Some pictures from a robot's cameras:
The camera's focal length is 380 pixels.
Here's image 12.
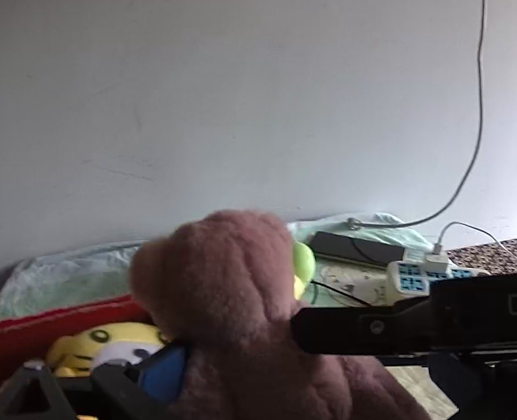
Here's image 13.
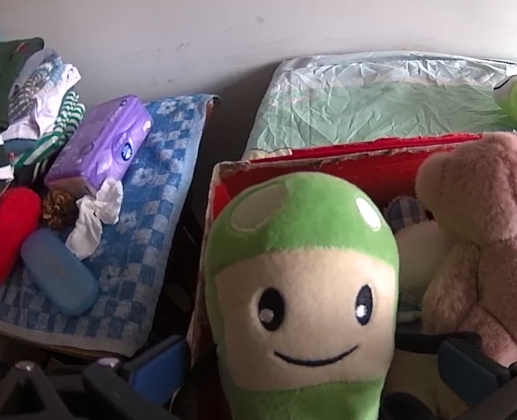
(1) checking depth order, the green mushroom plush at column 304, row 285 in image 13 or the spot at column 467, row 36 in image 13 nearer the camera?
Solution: The green mushroom plush at column 304, row 285 in image 13.
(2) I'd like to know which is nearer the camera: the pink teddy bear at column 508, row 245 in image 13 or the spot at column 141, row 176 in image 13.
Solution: The pink teddy bear at column 508, row 245 in image 13.
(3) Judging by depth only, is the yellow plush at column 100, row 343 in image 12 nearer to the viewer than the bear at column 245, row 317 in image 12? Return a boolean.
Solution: False
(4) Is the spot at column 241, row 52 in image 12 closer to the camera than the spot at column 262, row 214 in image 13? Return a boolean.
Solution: False
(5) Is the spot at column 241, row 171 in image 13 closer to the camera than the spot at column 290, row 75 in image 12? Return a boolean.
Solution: True
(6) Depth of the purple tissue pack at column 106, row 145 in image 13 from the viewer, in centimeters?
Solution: 46.6 centimetres.
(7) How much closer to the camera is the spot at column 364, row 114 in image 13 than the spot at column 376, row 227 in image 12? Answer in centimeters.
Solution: 24.7 centimetres.
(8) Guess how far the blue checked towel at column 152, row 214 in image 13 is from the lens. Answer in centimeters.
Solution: 44.0 centimetres.
